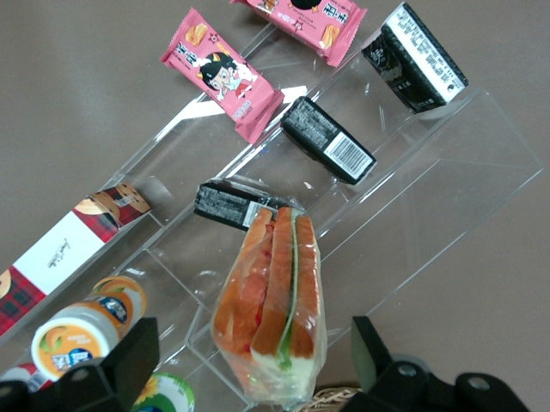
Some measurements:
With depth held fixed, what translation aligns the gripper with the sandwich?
0.3in to the right, 0.2in up
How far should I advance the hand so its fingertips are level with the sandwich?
0.3in
